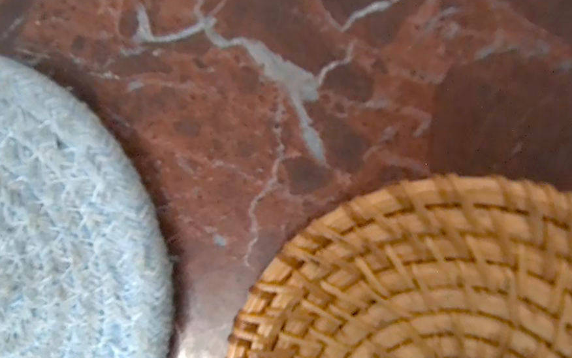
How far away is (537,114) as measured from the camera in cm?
8.2

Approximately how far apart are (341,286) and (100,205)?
58 millimetres

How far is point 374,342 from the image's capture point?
0.091 m

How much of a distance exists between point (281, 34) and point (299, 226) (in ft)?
0.126

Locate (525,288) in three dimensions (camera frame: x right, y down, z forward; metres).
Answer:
(0.046, 0.020, 0.081)

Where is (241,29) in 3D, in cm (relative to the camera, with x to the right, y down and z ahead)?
(-0.9, -2.9, 9.7)

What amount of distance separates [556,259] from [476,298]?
1.6 cm

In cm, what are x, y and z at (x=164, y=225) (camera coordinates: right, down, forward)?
(-2.9, 1.1, 10.9)

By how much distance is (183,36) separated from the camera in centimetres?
10.1

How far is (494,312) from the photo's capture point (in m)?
0.083

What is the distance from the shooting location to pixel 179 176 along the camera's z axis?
0.347ft

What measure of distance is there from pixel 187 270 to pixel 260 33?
5.4 centimetres

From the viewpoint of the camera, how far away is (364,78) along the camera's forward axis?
0.091 metres

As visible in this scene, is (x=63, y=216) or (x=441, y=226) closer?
(x=441, y=226)

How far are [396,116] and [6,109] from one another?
0.090m

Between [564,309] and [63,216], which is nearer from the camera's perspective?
[564,309]

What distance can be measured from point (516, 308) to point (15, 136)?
11.6 centimetres

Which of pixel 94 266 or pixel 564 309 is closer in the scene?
pixel 564 309

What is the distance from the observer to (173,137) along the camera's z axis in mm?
105

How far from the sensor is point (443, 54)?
0.086m

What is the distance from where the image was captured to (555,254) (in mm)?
79
